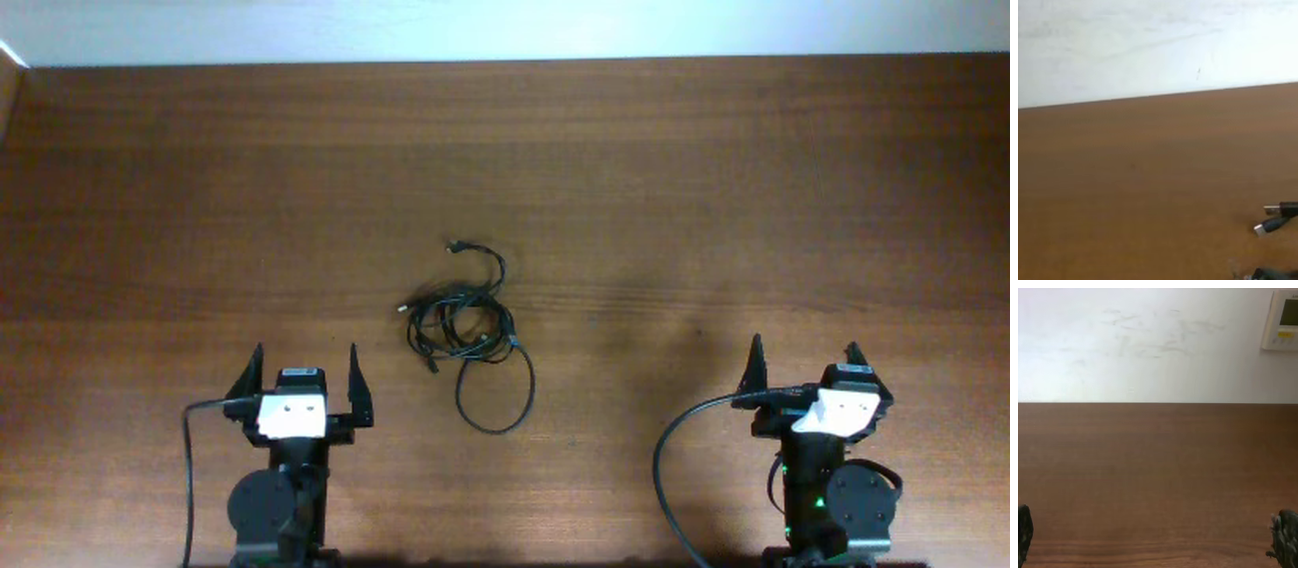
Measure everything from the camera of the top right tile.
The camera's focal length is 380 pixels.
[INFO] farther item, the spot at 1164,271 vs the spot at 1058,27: The spot at 1058,27
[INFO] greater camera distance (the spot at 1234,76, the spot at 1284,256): The spot at 1234,76
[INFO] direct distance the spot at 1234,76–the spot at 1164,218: 13 in
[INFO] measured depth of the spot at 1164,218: 15 in
